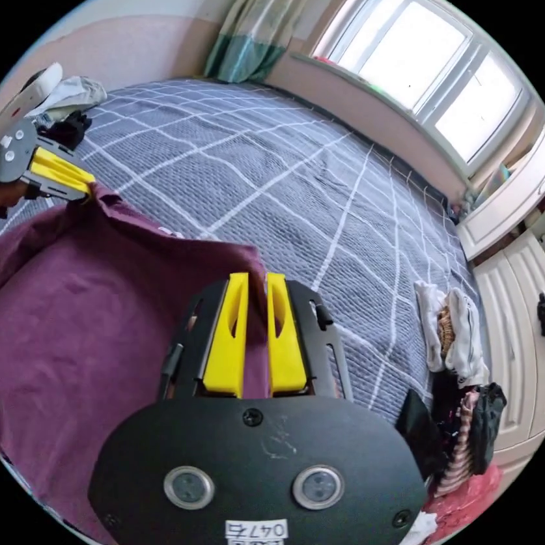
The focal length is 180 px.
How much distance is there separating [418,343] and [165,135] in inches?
31.07

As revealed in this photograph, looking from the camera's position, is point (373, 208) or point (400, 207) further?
point (400, 207)

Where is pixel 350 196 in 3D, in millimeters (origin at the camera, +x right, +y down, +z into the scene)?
(236, -226, 500)

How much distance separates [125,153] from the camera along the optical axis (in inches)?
10.73

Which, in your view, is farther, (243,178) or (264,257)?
(243,178)

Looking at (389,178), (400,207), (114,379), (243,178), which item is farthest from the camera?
(389,178)

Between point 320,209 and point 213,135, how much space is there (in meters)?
0.35

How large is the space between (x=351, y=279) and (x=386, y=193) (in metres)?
0.60

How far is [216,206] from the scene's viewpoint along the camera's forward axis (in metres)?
0.30

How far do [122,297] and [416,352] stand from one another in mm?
540

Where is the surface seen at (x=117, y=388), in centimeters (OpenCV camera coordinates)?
(-16.8, 12.6, 13.0)

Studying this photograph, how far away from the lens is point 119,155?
264 millimetres

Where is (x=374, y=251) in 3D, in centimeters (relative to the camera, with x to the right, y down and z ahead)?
(24.7, -5.3, 40.7)

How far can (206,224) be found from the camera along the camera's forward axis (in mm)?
273

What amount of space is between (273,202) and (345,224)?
0.18m

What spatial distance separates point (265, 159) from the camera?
425mm

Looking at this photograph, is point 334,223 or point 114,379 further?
point 334,223

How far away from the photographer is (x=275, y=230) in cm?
32.3

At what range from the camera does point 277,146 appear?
1.606 ft

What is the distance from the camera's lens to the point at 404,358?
0.29 m

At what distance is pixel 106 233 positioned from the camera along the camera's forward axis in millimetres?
192

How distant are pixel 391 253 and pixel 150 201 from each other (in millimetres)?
552

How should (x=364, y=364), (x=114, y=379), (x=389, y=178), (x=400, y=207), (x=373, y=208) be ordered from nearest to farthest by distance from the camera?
1. (x=114, y=379)
2. (x=364, y=364)
3. (x=373, y=208)
4. (x=400, y=207)
5. (x=389, y=178)
